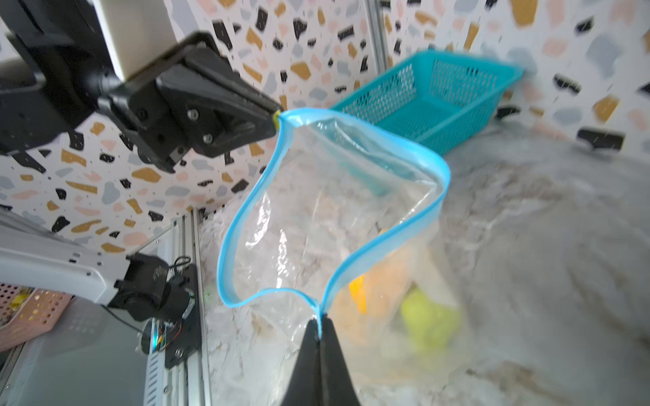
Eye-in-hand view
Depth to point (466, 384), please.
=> 10.4 inches
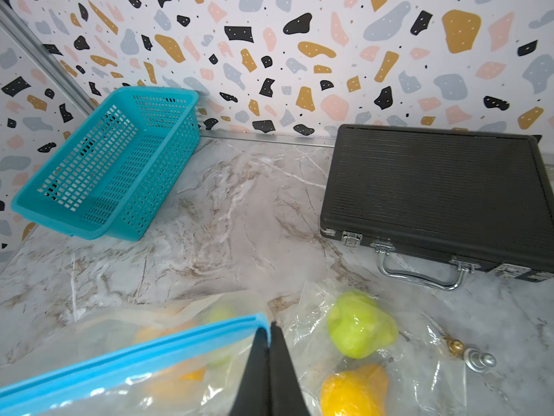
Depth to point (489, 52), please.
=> 13.7 inches
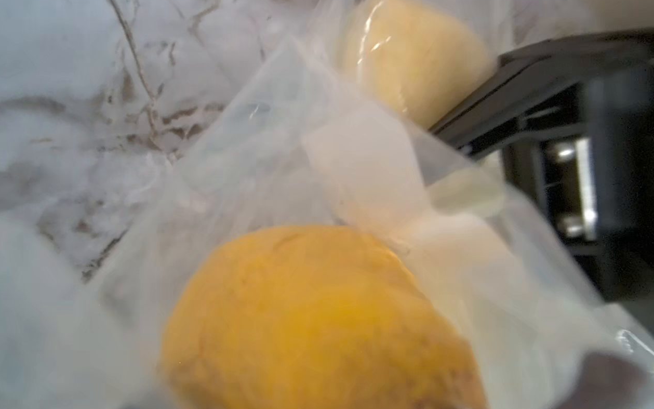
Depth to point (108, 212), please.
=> 5.4 inches
